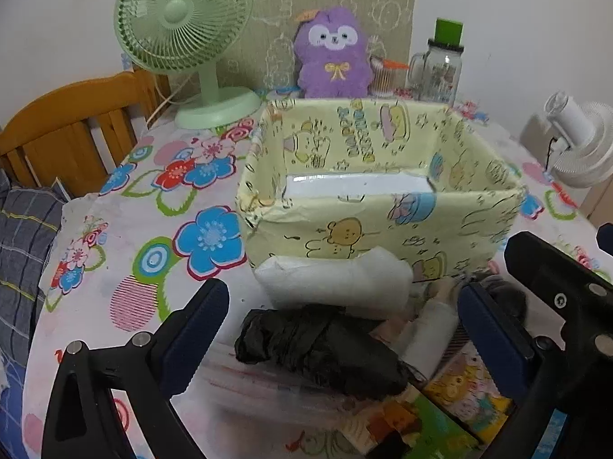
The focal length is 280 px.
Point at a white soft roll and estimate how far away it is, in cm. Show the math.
Pixel: (335, 281)
Edge pixels: (253, 271), (412, 286)
Span in the image = sqrt((412 - 253)**2 + (286 - 271)**2) = 160 px
Real span ~ 9.1 cm
Depth = focal length * real span / span in the image = 280 * 9.1 / 160 = 15.9 cm
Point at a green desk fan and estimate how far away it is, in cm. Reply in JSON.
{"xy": [186, 22], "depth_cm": 27.6}
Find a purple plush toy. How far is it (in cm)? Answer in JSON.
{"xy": [333, 56], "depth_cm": 44.7}
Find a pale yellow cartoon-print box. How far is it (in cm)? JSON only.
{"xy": [376, 175], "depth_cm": 31.4}
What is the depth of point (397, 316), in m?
0.198
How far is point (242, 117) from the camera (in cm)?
45.6
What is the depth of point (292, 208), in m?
0.146
